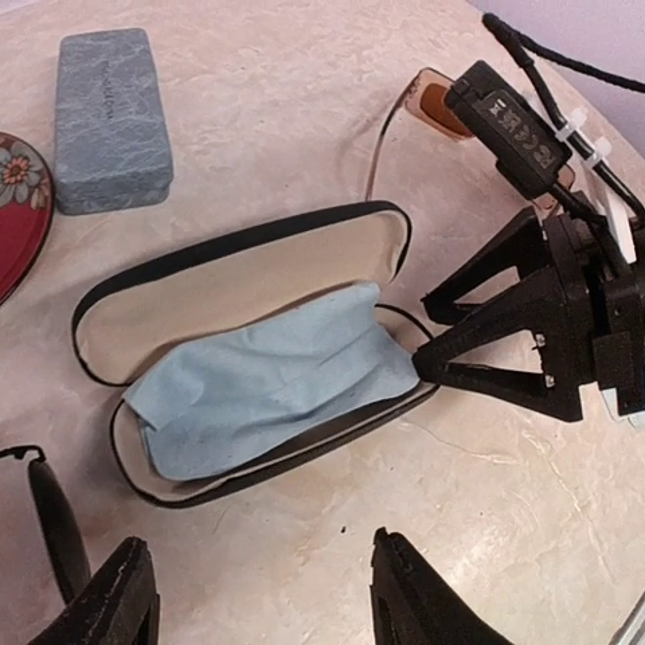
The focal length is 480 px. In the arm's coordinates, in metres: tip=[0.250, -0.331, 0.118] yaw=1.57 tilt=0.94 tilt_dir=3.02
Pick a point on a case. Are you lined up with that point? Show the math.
Case: pixel (225, 282)
Going straight down, the gripper lands at: (224, 555)
Offset right in the picture ≈ -0.004 m
Offset up in the picture ≈ 0.107 m
Picture right, in the arm's axes = (cos(yaw), sin(yaw)) = (cos(1.57), sin(1.57)) = (0.001, 1.000)
Picture up, in the arm's axes = (-sin(yaw), cos(yaw)) = (-1.000, 0.001)
Move = offset right × picture right + offset up × picture up = -0.004 × (0.001, 1.000) + 0.107 × (-1.000, 0.001) = (-0.107, -0.004) m
Goal = tip + move = (0.250, -0.331) + (-0.107, -0.004) = (0.143, -0.335) m
Length of the move = √((-0.107)² + (-0.004)²) = 0.107 m
Lined up (within 0.02 m)? 0.107 ≥ 0.02, so no
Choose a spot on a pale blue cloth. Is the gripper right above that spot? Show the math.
Pale blue cloth: pixel (231, 395)
Going straight down, the gripper lands at: (224, 555)
Offset right in the picture ≈ 0.002 m
Offset up in the picture ≈ 0.068 m
Picture right, in the arm's axes = (cos(yaw), sin(yaw)) = (cos(1.57), sin(1.57)) = (0.001, 1.000)
Picture up, in the arm's axes = (-sin(yaw), cos(yaw)) = (-1.000, 0.001)
Move = offset right × picture right + offset up × picture up = 0.002 × (0.001, 1.000) + 0.068 × (-1.000, 0.001) = (-0.068, 0.002) m
Goal = tip + move = (0.250, -0.331) + (-0.068, 0.002) = (0.182, -0.329) m
Length of the move = √((-0.068)² + 0.002²) = 0.068 m
Lined up (within 0.02 m)? 0.068 ≥ 0.02, so no
